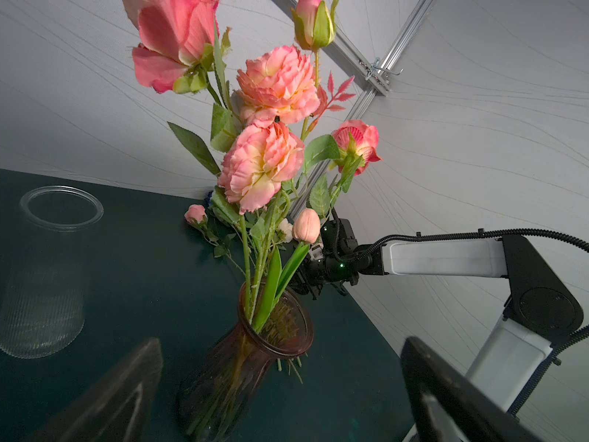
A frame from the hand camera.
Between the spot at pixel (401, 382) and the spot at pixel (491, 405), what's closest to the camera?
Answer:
The spot at pixel (491, 405).
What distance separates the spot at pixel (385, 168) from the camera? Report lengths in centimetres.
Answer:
87.0 cm.
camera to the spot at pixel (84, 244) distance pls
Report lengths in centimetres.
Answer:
26.0 cm.
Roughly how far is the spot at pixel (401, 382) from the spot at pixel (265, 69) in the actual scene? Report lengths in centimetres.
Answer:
74.0 cm.
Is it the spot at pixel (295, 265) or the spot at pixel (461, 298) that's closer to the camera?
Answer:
The spot at pixel (295, 265).
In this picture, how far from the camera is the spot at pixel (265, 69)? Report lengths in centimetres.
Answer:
17.5 cm.
